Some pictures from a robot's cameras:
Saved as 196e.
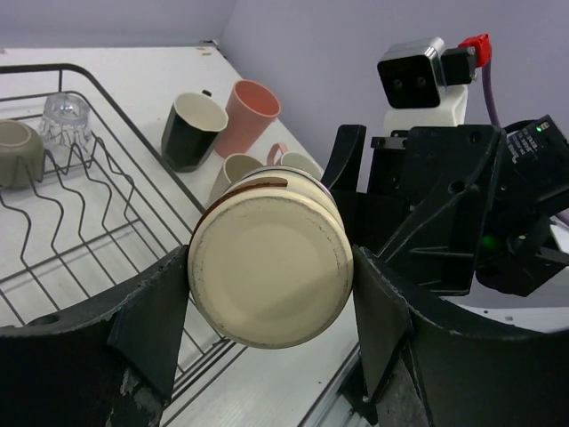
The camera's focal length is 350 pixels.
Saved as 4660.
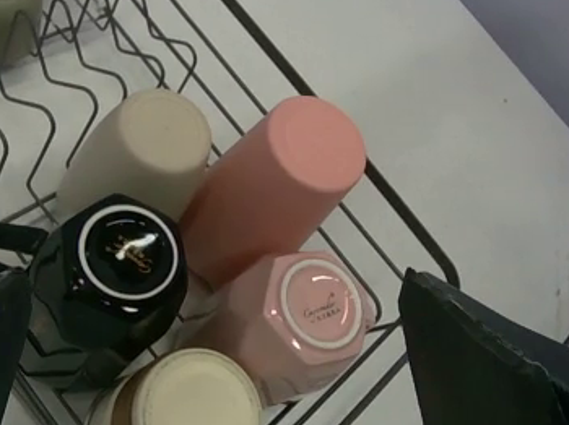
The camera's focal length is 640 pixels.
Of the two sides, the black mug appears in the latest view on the left.
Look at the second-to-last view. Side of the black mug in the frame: left.
